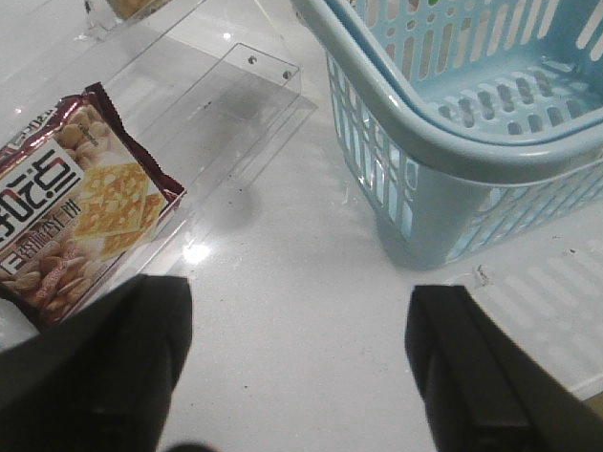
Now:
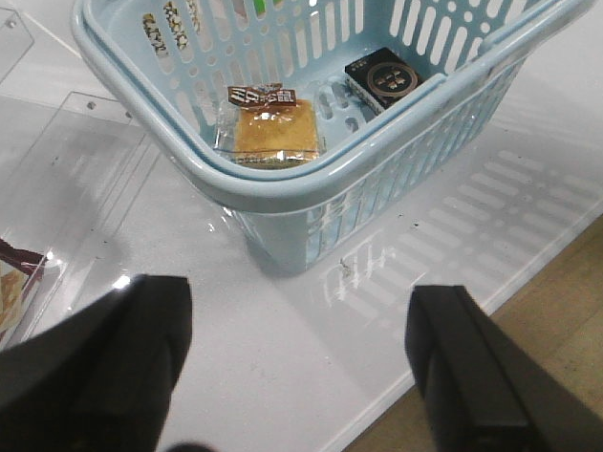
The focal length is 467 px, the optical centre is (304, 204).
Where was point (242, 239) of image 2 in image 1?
[373, 220]
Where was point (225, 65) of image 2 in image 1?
[400, 40]
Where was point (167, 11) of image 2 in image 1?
out of view
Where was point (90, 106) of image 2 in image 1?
[251, 61]
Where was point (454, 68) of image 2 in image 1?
out of view
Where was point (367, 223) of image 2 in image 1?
[516, 235]
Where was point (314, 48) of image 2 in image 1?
[492, 43]
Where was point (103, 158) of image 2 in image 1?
[252, 112]
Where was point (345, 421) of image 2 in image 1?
hidden
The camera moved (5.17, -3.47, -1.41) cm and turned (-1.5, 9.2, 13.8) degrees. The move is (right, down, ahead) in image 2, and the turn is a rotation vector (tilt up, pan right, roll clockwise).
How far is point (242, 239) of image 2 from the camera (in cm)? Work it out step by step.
Match in image 1: (373, 220)
Lens distortion: small
Corrected for the turn = (373, 220) rotated by (1.5, -9.2, -13.8) degrees = (299, 200)
Parallax in x = 299 - 242 = 57 px
Pixels from centre = 299 - 304 = -5 px
Depth = (focal length * move right - pixels from centre * move ahead) / parallax = (467 * 5.17 - (-5) * (-1.41)) / 57 = (2414.39 - 7.05) / 57 = 2407.34 / 57 = 42.2 cm
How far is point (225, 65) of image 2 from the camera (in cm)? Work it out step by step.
Match in image 1: (400, 40)
Lens distortion: small
Corrected for the turn = (400, 40) rotated by (1.5, -9.2, -13.8) degrees = (282, 19)
Parallax in x = 282 - 225 = 57 px
Pixels from centre = 282 - 304 = -22 px
Depth = (focal length * move right - pixels from centre * move ahead) / parallax = (467 * 5.17 - (-22) * (-1.41)) / 57 = (2414.39 - 31.02) / 57 = 2383.37 / 57 = 41.8 cm
